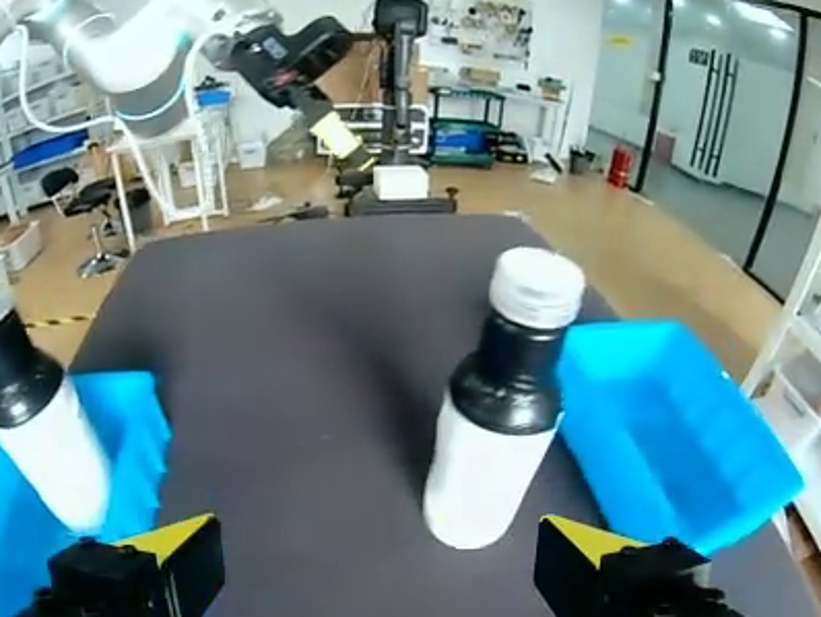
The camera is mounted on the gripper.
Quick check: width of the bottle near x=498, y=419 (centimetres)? Best guess: 5.9 centimetres.
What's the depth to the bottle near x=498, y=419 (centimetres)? Close to 20.5 centimetres.
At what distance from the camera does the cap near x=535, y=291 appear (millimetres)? Somewhere near 170 millimetres.
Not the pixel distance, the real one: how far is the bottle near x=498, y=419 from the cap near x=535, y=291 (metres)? Roughly 0.066 metres.
